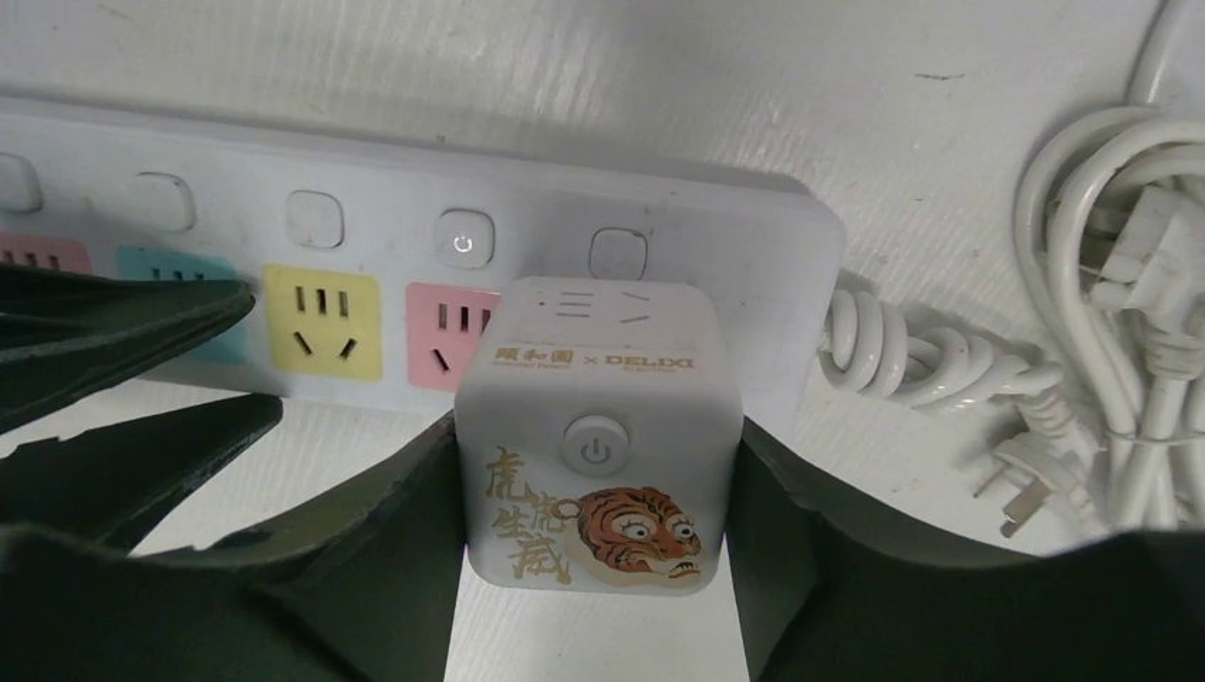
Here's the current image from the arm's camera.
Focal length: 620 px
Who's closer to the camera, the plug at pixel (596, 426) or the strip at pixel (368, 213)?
plug
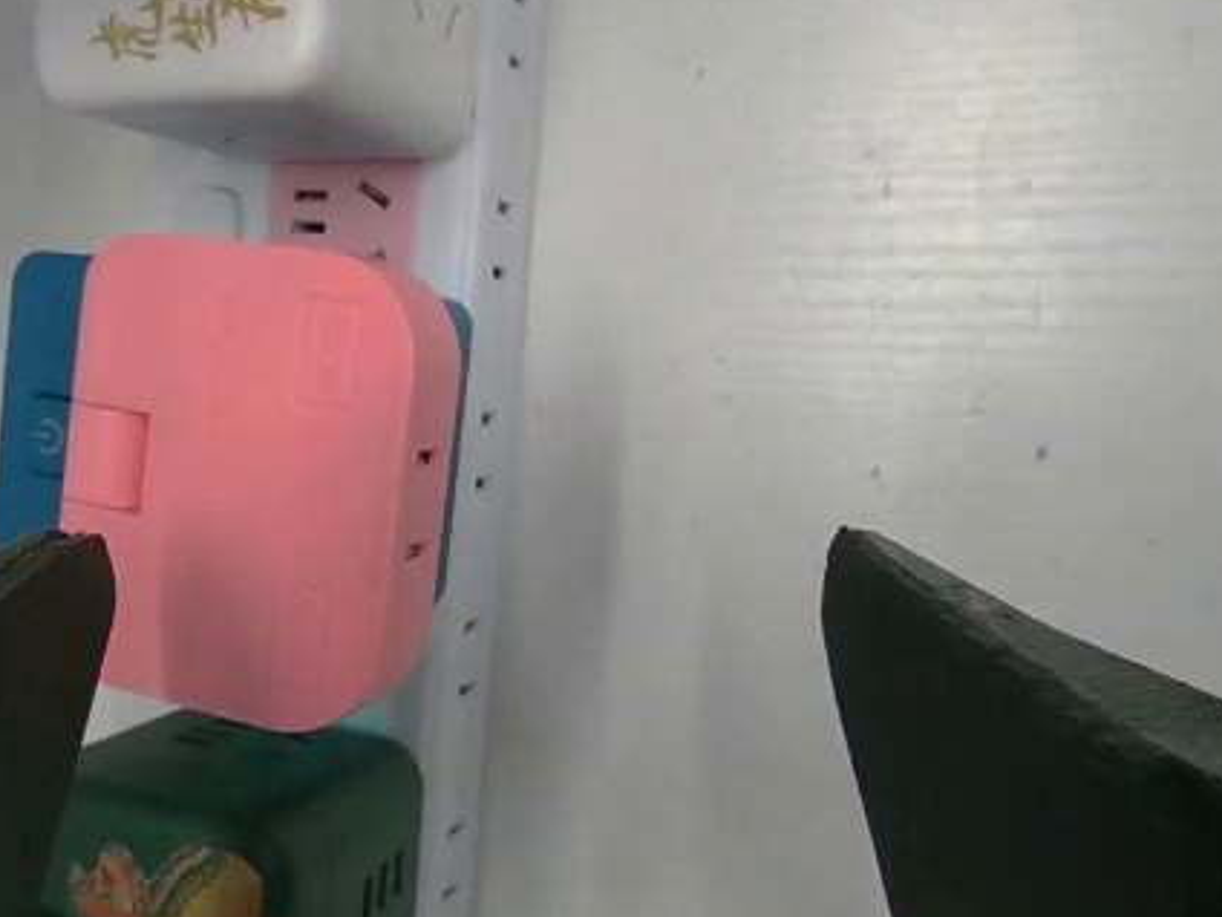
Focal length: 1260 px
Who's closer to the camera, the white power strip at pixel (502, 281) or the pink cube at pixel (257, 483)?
pink cube
